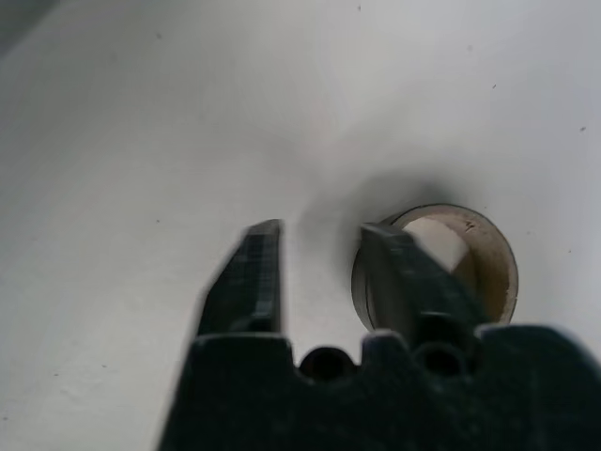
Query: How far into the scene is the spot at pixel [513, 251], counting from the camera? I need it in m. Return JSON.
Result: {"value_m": 0.13}
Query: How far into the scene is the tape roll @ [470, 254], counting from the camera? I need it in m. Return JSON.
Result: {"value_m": 0.13}
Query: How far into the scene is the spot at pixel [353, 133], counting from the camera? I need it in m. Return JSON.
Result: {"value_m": 0.13}
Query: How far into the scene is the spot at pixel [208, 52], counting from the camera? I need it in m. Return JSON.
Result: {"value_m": 0.12}
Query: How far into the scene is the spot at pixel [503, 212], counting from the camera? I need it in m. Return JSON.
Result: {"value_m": 0.13}
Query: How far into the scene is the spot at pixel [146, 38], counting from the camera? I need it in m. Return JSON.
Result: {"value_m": 0.12}
